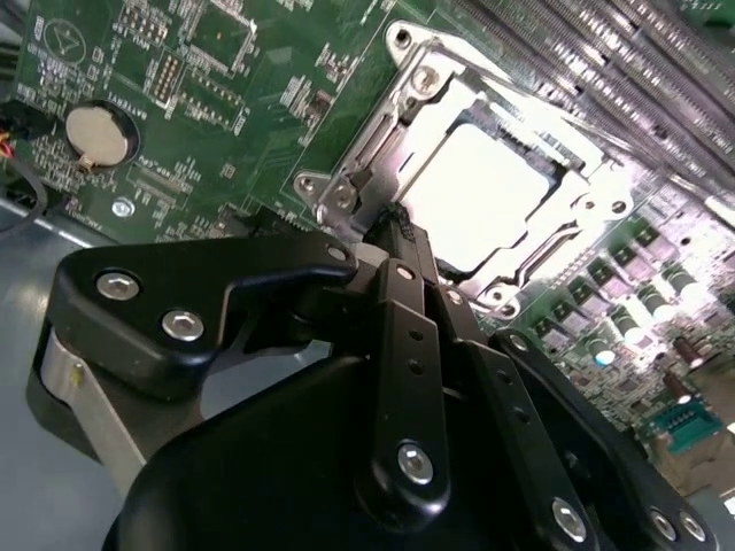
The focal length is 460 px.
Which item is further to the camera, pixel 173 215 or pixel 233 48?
pixel 173 215

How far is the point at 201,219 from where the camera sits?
17.0cm

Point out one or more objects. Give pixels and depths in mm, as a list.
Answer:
- cpu (489, 194): 152 mm
- green motherboard (229, 82): 143 mm

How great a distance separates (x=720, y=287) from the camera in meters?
0.177

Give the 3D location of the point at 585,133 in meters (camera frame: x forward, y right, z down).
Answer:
(0.145, 0.071, -0.045)

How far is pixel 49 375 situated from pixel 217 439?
0.125 feet

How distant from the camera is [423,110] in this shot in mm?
139

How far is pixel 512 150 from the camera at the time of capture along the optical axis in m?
0.145

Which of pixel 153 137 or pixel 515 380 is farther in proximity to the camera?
pixel 153 137

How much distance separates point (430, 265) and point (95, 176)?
123 mm

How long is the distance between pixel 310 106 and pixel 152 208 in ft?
0.237

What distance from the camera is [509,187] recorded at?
0.493ft

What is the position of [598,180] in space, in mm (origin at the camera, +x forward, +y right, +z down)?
(154, 79, -31)

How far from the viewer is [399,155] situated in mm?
147

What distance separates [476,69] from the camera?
13.5 cm

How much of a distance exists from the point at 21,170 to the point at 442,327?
5.59 inches

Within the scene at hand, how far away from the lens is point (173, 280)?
0.082 metres

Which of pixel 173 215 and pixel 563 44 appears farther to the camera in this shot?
pixel 173 215
